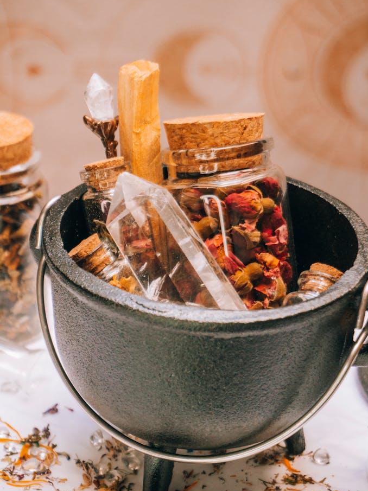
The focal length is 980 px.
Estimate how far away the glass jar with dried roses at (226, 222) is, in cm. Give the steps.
Edge pixels: (248, 143), (249, 310)
Actual size ≈ 7.0 cm
Size in the image = √((249 − 248)² + (310 − 143)²) = 167 px
Depth = focal length × actual size ÷ size in the image = 980 × 7.0 ÷ 167 = 41.1 cm
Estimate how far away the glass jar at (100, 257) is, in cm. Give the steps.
Edge pixels: (95, 221), (136, 294)
Actual size ≈ 3.5 cm
Size in the image = √((136 − 95)² + (294 − 221)²) = 84 px
Depth = focal length × actual size ÷ size in the image = 980 × 3.5 ÷ 84 = 40.8 cm
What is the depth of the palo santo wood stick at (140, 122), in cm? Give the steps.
Edge pixels: (138, 60), (143, 179)
Actual size ≈ 5.1 cm
Size in the image = √((143 − 138)² + (179 − 60)²) = 119 px
Depth = focal length × actual size ÷ size in the image = 980 × 5.1 ÷ 119 = 42.0 cm
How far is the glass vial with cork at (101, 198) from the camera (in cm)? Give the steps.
Edge pixels: (122, 157), (89, 232)
Actual size ≈ 3.5 cm
Size in the image = √((122 − 89)² + (232 − 157)²) = 82 px
Depth = focal length × actual size ÷ size in the image = 980 × 3.5 ÷ 82 = 41.8 cm
